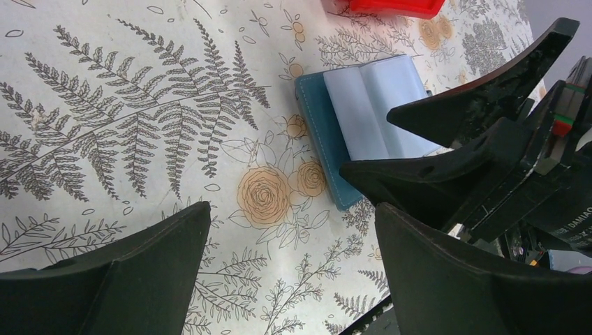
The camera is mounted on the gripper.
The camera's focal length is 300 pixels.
To be in line with the card holder at pixel <350, 118>, the fingertips should slide 4.2 cm to the right.
The fingertips would draw even with the card holder at pixel <350, 118> after a forward move of 9.7 cm.
